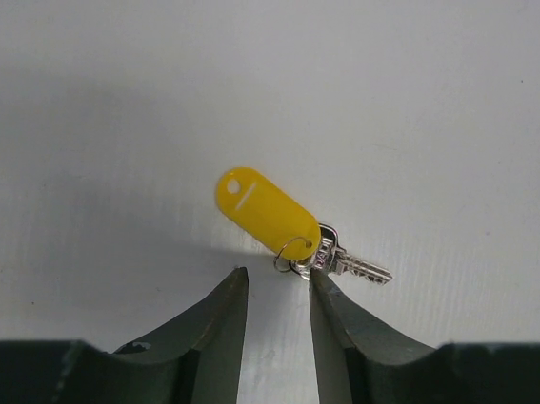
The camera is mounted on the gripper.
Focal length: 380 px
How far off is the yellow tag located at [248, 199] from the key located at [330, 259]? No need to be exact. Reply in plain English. From the key located at [330, 259] to the yellow tag located at [248, 199] it is 5cm.
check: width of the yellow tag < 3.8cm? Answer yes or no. Yes.
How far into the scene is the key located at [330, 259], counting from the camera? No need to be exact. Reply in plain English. In camera coordinates, the key located at [330, 259] has a depth of 17cm.
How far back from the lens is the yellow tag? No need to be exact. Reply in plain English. The image puts the yellow tag at a depth of 15cm.
